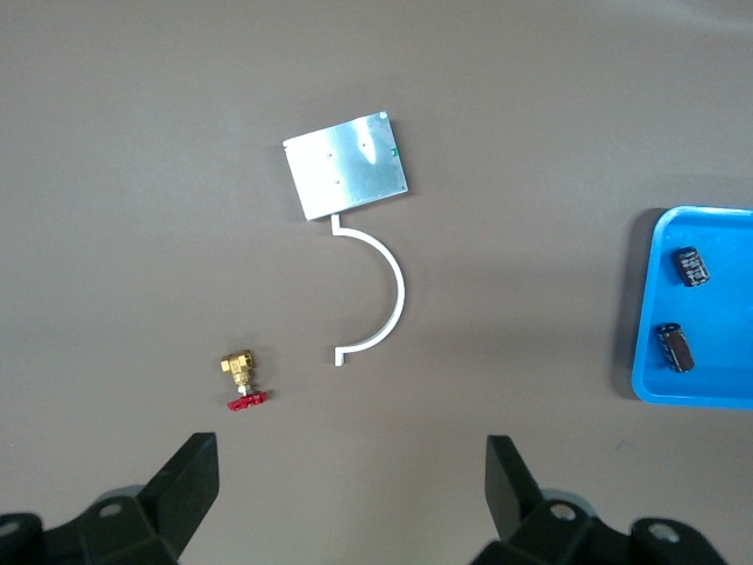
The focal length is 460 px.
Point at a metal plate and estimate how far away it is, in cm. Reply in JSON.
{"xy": [346, 165], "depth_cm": 55.1}
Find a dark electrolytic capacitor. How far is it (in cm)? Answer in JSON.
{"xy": [673, 341], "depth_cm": 59.3}
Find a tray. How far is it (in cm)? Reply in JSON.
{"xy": [712, 311], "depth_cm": 61.9}
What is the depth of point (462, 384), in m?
0.633
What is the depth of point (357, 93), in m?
0.574
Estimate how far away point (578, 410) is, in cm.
64.0
